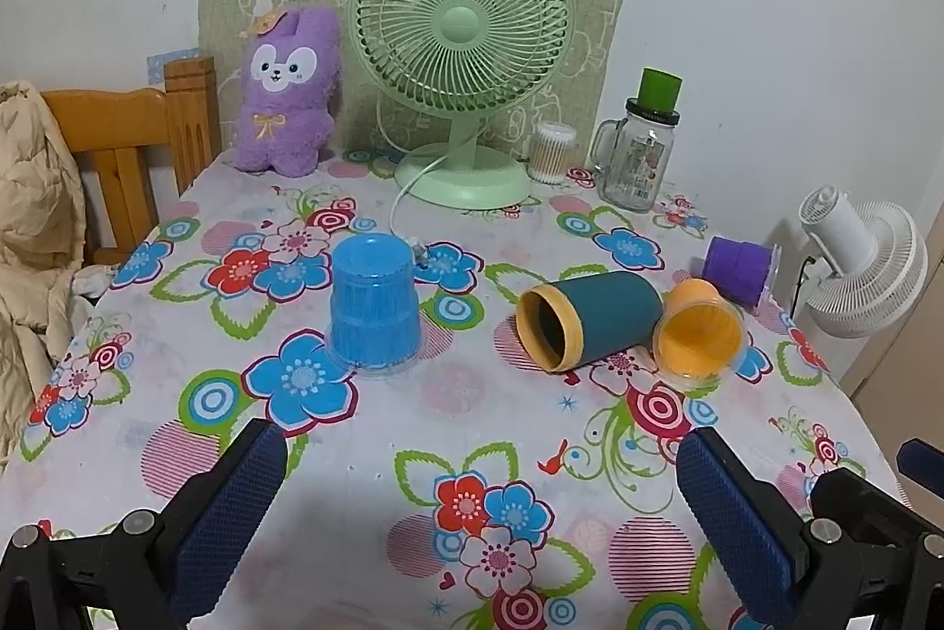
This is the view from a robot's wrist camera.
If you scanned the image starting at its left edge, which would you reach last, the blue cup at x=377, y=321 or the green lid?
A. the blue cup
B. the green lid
B. the green lid
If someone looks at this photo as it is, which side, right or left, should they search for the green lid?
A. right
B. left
A. right
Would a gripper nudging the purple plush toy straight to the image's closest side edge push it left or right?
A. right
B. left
B. left
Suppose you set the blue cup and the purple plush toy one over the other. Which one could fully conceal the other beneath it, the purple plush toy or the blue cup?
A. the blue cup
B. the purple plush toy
B. the purple plush toy
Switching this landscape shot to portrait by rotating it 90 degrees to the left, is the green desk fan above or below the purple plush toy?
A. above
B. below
A. above
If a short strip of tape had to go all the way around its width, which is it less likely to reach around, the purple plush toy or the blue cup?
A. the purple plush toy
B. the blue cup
A. the purple plush toy
